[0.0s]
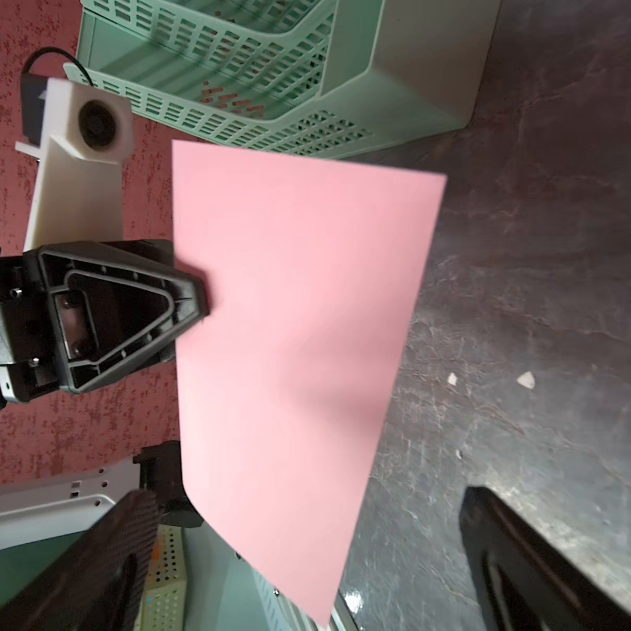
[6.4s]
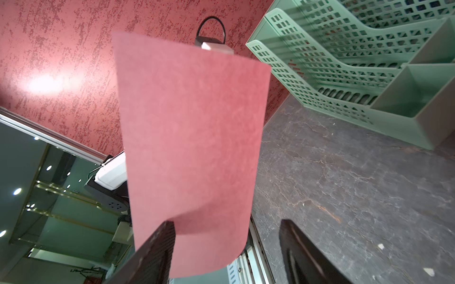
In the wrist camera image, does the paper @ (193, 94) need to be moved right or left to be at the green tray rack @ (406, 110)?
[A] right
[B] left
[A]
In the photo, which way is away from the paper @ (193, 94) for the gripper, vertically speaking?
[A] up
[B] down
[B]
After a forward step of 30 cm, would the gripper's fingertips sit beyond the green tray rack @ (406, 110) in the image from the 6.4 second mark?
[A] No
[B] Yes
[B]
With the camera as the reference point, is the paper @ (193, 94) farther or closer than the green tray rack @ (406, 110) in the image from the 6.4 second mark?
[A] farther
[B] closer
[B]
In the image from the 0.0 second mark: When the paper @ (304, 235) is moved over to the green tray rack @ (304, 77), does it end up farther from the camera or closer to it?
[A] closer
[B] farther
[B]
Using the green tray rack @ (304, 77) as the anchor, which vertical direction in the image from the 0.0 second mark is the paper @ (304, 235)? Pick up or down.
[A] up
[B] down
[B]
